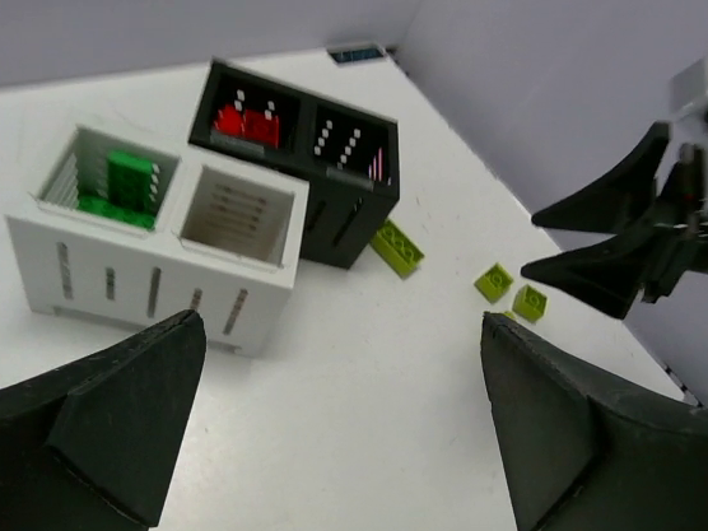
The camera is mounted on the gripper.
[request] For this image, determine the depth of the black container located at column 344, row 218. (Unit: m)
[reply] The black container located at column 344, row 218 sits about 0.477 m away.
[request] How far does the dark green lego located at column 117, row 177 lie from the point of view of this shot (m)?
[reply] Somewhere near 0.389 m.
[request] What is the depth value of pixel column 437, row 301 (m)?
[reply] The camera is 0.580 m from pixel column 437, row 301.
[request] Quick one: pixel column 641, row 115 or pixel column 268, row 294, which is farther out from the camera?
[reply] Pixel column 641, row 115 is more distant.
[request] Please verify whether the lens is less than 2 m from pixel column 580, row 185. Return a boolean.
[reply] True
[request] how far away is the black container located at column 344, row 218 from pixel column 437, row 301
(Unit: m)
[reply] roughly 0.170 m
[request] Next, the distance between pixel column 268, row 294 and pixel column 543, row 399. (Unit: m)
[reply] About 0.291 m.
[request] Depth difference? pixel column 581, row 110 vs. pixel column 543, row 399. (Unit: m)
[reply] Depth difference is 0.585 m.
